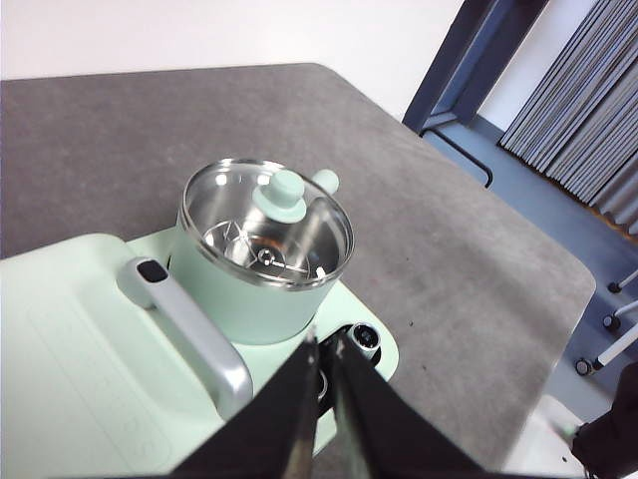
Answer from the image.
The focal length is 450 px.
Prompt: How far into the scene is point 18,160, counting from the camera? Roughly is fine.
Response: 0.53 metres.

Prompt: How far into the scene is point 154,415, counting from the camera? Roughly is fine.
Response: 0.30 metres.

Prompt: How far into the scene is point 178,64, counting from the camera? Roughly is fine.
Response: 0.82 metres.

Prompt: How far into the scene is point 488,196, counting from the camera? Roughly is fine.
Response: 0.94 metres.

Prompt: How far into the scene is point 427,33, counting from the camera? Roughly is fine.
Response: 1.41 metres.

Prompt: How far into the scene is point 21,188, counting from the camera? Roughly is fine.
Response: 0.50 metres.

